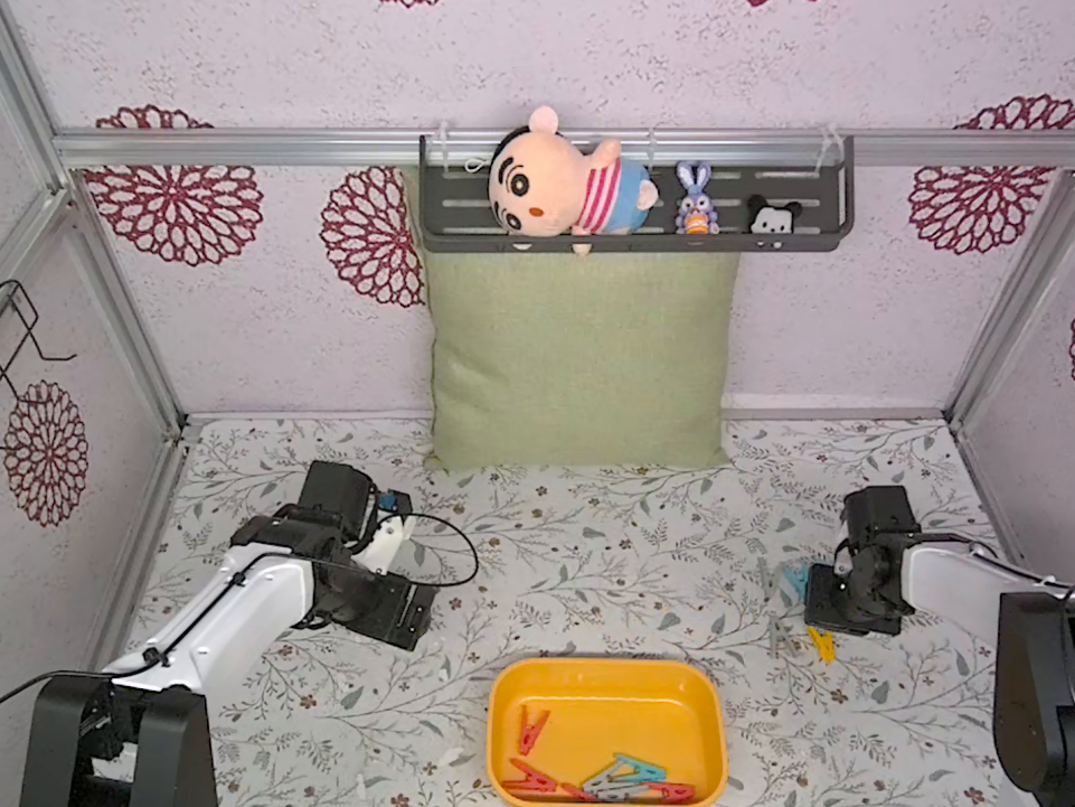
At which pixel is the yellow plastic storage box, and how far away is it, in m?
(670, 713), 0.935 m
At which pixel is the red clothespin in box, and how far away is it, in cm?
(529, 732), 91.9 cm
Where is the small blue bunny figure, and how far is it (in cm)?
(697, 216), 91.5 cm
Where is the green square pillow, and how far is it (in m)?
(539, 359), 1.034 m
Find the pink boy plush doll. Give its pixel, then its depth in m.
(543, 184), 0.857 m
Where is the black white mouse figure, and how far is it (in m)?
(764, 218), 0.936 m
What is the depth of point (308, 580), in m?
0.639
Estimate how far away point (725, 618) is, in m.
1.026
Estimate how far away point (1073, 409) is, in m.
1.036
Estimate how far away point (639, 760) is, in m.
0.900
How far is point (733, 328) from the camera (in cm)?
119.6
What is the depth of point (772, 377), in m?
1.256
